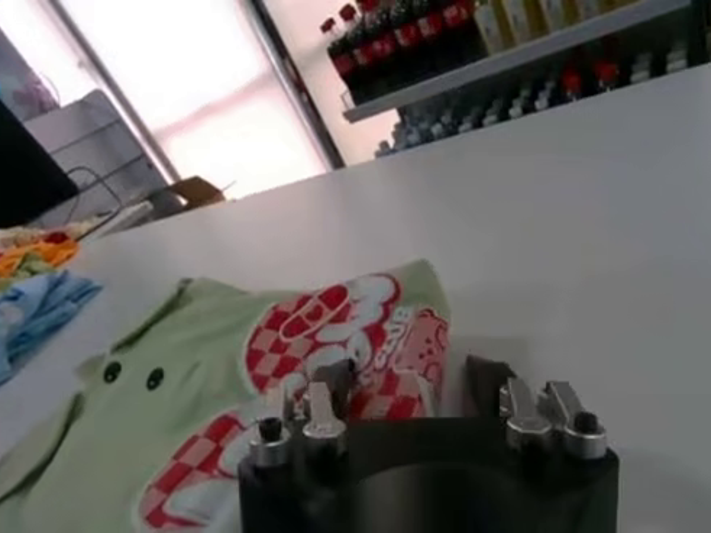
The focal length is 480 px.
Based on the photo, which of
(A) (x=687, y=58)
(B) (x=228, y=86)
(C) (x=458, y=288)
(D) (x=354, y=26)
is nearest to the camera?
(C) (x=458, y=288)

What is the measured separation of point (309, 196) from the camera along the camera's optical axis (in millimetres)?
593

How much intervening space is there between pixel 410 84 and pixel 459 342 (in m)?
1.149

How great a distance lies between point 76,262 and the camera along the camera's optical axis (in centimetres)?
97.0

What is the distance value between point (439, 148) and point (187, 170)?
2.779 meters

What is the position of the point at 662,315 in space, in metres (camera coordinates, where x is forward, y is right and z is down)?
(0.189, 0.129, 0.020)

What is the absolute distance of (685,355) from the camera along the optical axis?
0.552 feet

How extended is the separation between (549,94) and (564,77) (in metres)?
0.052

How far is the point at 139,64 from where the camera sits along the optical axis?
264.6 cm

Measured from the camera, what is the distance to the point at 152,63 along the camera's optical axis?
2.588 meters

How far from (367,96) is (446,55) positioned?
265mm

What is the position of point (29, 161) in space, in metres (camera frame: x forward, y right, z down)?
(1.431, -0.908, -0.293)

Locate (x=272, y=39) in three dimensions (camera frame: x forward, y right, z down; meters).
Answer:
(2.122, -0.352, -0.979)

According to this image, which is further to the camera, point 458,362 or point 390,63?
point 390,63

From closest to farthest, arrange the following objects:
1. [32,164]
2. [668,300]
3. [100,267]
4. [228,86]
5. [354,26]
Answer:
[668,300] < [100,267] < [354,26] < [32,164] < [228,86]

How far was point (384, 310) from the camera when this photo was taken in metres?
0.258

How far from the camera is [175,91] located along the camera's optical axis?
263.9cm

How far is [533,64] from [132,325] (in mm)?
1217

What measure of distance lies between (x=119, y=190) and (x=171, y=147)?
43.0 centimetres

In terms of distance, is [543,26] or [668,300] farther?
[543,26]

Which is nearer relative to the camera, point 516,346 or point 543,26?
point 516,346

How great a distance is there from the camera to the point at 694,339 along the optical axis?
0.563ft

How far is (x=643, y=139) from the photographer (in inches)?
12.38
